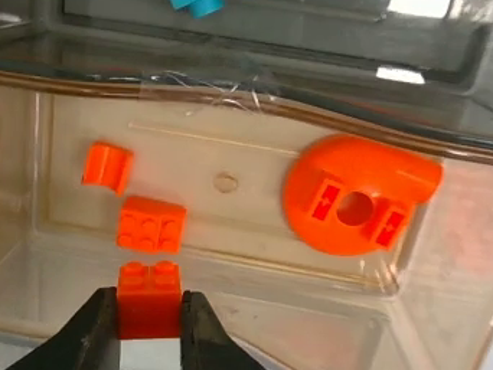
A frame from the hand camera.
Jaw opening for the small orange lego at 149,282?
From the image, the width of the small orange lego at 149,282 is estimated at 0.015 metres.
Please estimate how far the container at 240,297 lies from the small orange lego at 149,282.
Measured in 3D, the distance from the container at 240,297 to the small orange lego at 149,282 is 0.096 metres.
